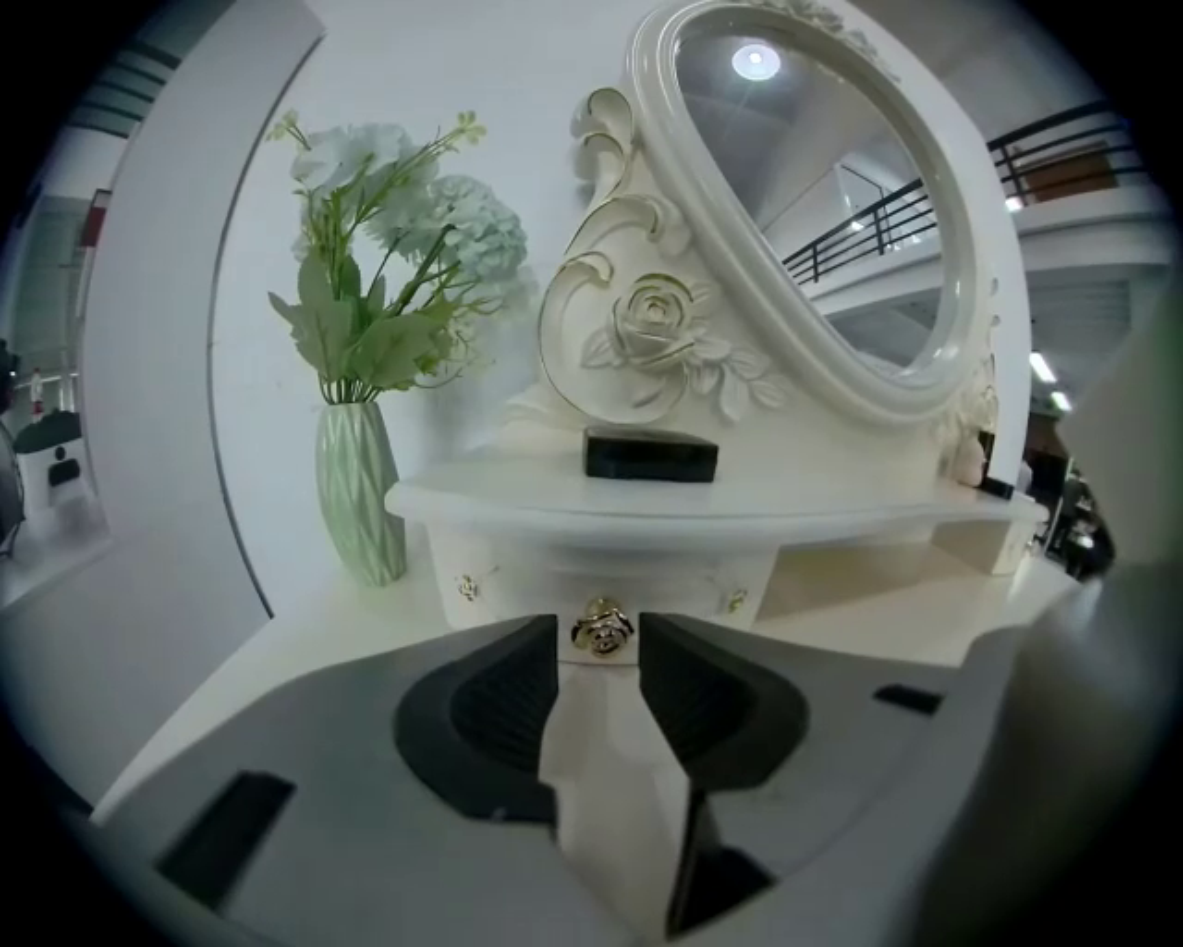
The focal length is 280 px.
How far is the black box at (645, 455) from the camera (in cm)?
13.1
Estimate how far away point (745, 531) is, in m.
0.09
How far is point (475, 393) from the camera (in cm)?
22.7
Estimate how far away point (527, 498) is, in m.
0.10
